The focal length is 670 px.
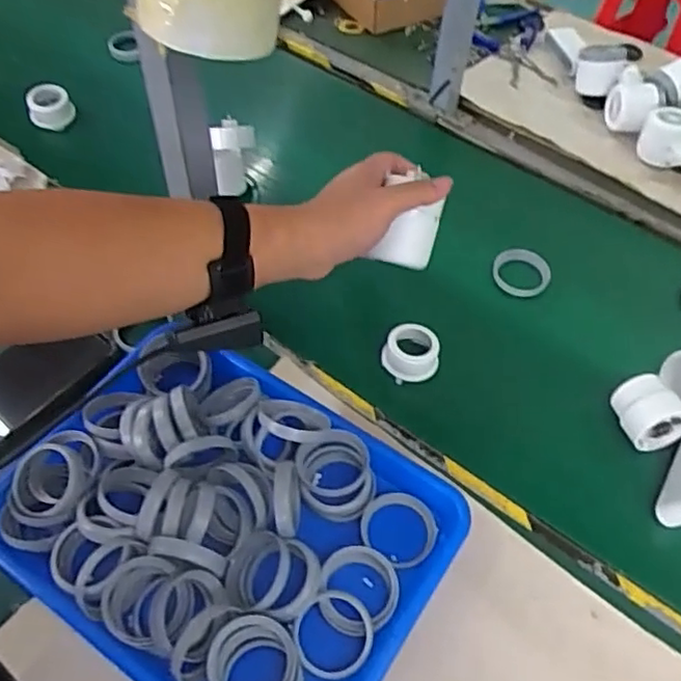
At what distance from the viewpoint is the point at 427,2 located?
105.1cm

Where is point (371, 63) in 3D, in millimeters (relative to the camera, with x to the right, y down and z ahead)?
(46, -417, 1007)

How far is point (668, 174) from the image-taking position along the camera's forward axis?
2.745 ft

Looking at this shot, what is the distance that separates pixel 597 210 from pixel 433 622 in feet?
1.809

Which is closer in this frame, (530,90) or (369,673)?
(369,673)

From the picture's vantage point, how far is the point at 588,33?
1064 mm

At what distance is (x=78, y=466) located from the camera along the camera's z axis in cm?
55.7

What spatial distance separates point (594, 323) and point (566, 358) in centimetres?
5.4

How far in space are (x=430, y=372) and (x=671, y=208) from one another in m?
0.395

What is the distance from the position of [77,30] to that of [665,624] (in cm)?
109.3

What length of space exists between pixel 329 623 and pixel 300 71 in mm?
807

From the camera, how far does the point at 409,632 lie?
49.4 cm

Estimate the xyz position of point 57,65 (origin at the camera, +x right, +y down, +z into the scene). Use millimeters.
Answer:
(-441, -428, 1041)

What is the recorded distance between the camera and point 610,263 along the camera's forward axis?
752 millimetres

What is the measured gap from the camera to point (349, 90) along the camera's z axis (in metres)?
0.986

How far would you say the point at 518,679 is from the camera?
0.491m

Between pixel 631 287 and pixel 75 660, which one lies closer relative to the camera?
pixel 75 660

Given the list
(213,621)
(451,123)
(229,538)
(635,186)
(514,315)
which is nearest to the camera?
(213,621)

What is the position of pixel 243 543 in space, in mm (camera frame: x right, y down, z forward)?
(-77, 160, 528)

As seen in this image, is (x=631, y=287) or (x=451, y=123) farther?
(x=451, y=123)

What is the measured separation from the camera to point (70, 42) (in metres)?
1.040

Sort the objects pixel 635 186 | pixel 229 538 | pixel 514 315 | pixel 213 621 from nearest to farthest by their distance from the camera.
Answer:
pixel 213 621 → pixel 229 538 → pixel 514 315 → pixel 635 186

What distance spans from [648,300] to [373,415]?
0.333m
